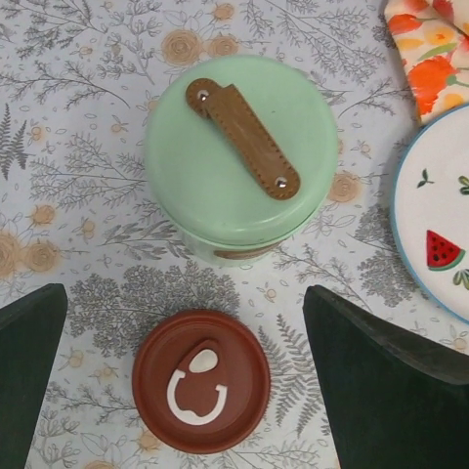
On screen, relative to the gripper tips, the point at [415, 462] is lower.
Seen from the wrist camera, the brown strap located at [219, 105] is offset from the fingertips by 1.6 centimeters to the right.
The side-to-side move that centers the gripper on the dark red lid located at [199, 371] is 0.9 centimeters to the right.
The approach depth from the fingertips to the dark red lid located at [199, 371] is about 5.4 centimeters.
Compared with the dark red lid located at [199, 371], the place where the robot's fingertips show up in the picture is higher.
